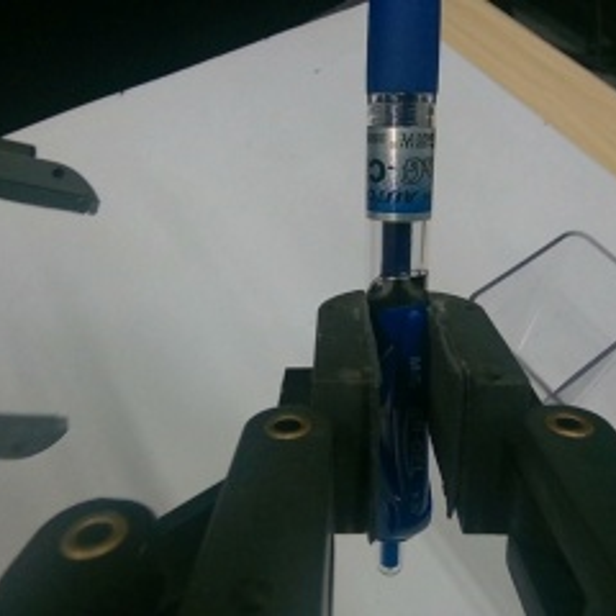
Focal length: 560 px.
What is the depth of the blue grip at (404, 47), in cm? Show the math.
Physical span ≈ 1.1 cm
Endpoints: (368, 47), (437, 47)
Apparent span = 437 - 368 = 69 px
Depth = focal length · physical span / apparent span = 560 · 1.1 / 69 = 8.9 cm
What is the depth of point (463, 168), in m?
0.38
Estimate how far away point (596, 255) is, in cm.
33.8
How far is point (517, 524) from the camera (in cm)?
7.5
